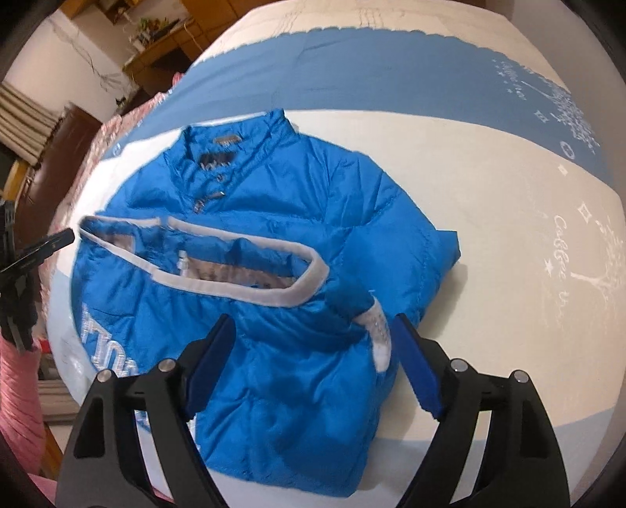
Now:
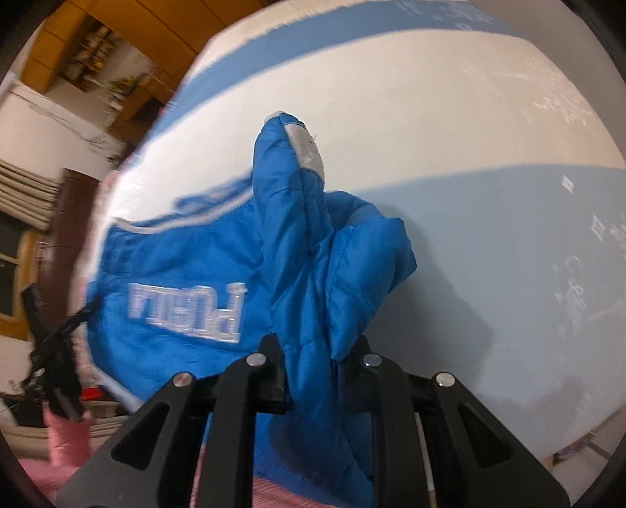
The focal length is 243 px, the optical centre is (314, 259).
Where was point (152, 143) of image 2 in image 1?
[134, 139]
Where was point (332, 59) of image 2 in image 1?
[380, 128]
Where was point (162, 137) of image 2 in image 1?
[144, 139]
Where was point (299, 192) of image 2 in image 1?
moved
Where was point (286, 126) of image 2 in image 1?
moved
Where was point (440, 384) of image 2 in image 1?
on the gripper
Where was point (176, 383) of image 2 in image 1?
on the gripper
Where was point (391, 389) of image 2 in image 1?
on the gripper
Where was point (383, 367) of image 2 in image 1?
on the gripper
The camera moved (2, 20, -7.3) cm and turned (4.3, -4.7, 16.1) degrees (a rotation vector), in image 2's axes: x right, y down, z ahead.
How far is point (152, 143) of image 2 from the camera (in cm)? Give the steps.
In image 1: (134, 139)
Lens distortion: too large to triangulate
Depth by eye ~ 50.5 cm
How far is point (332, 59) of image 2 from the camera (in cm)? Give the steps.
In image 1: (380, 128)
Lens distortion: too large to triangulate
Depth by eye ~ 31.1 cm
